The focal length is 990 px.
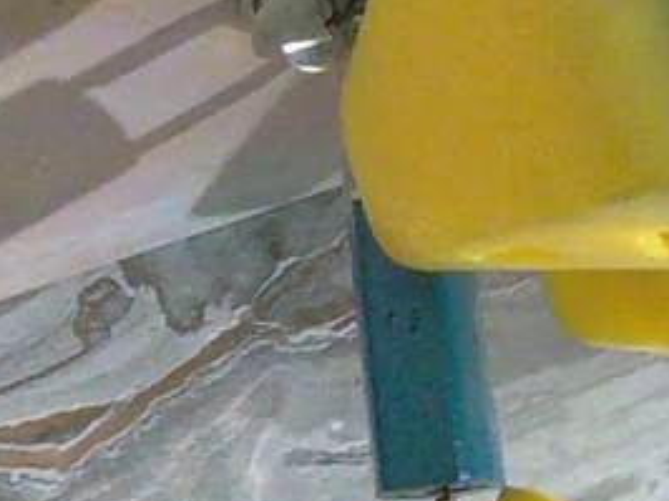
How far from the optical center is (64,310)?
13.2 cm

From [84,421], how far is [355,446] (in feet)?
0.12

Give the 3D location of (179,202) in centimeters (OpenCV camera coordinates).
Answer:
(-2.0, -0.6, 13.0)

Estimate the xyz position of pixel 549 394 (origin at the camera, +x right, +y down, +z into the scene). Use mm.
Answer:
(34, 22, 152)

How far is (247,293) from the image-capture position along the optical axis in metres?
0.14

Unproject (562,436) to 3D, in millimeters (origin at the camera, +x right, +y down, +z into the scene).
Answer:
(35, 28, 149)

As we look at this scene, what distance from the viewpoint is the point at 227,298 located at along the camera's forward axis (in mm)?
142

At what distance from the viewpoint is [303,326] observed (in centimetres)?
14.3

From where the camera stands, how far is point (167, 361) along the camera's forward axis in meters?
0.13

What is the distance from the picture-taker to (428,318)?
0.09 meters

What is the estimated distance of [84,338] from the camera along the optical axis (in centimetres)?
13.1

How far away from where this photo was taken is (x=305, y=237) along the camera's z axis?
0.15 meters

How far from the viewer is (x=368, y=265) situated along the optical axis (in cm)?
8.8
